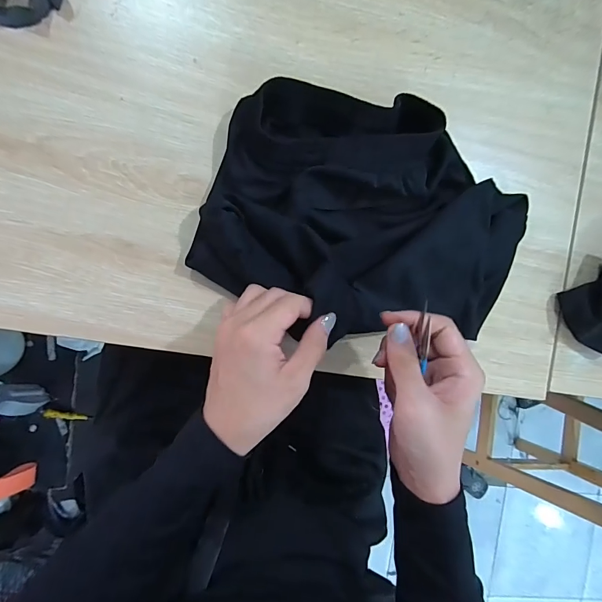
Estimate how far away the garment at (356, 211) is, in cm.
37.3
